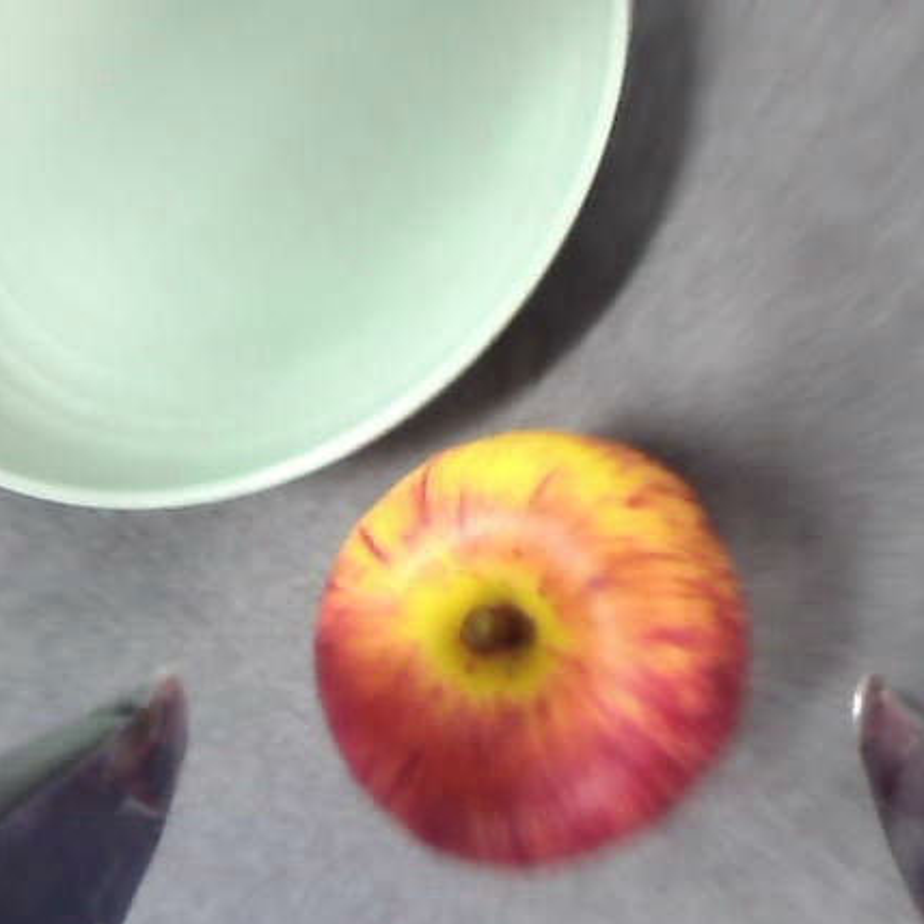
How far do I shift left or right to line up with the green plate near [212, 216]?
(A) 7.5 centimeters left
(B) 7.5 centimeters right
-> A
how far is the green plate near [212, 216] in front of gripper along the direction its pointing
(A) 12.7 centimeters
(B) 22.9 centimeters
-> A
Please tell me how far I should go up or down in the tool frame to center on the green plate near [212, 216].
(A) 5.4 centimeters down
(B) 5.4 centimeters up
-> B
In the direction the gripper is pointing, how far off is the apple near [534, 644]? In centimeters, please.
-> 1.2 centimeters.
